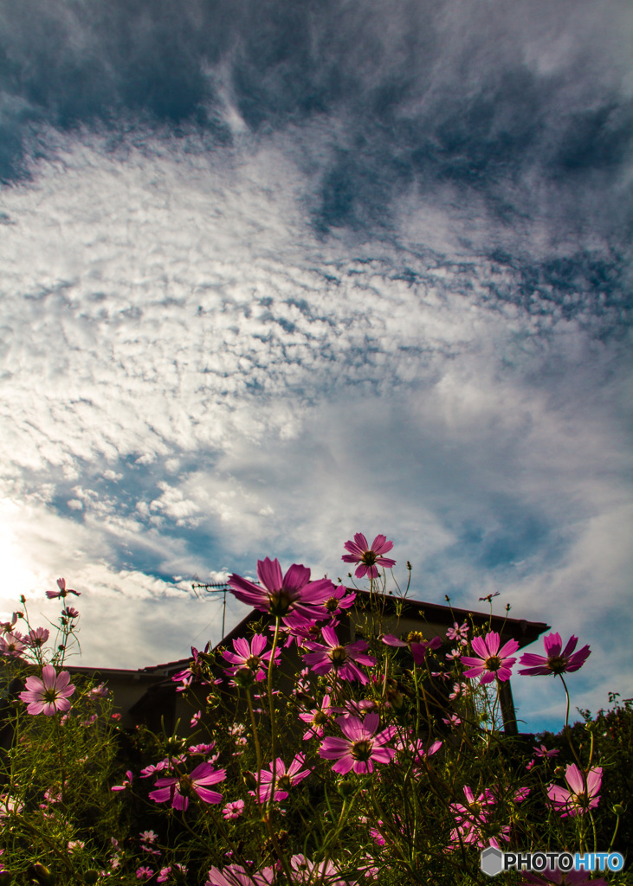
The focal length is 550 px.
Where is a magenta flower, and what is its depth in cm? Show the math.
Pixel: (283, 590)
Endpoints: (227, 582), (330, 596)
Apparent span = √((330 - 227)² + (596 - 582)²) = 104 px
Real span ≈ 7.9 cm
Depth = focal length · real span / apparent span = 550 · 7.9 / 104 = 41.8 cm
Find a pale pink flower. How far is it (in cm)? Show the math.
Pixel: (189, 786)
Endpoints: (150, 797), (225, 777)
Apparent span = √((225 - 150)² + (797 - 777)²) = 78 px
Real span ≈ 6.6 cm
Depth = focal length · real span / apparent span = 550 · 6.6 / 78 = 46.5 cm
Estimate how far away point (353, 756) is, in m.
0.490
